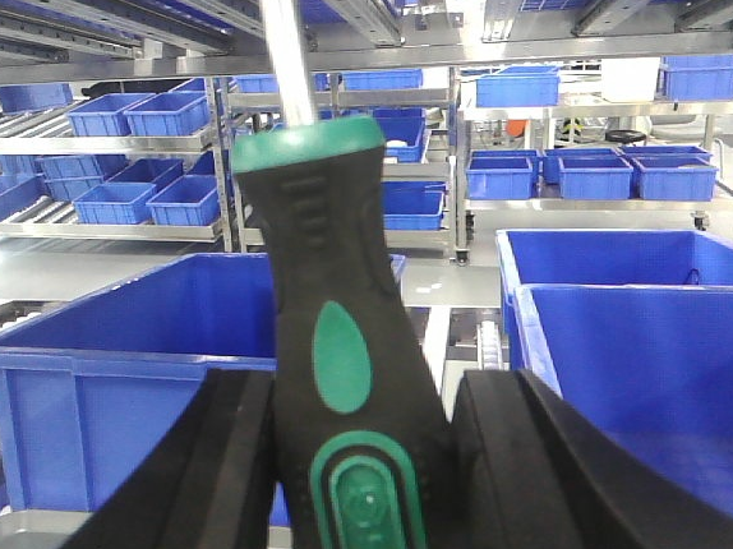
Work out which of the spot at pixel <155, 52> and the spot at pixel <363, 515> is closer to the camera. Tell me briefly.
The spot at pixel <363, 515>, I think.
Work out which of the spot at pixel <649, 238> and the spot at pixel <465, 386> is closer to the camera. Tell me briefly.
The spot at pixel <465, 386>, I think.
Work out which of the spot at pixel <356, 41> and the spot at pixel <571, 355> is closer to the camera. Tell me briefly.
The spot at pixel <571, 355>, I think.
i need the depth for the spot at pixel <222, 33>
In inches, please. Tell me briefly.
It's 40.1 inches away.
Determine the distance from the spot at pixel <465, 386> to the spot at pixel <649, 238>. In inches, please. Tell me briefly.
Looks like 42.0 inches.
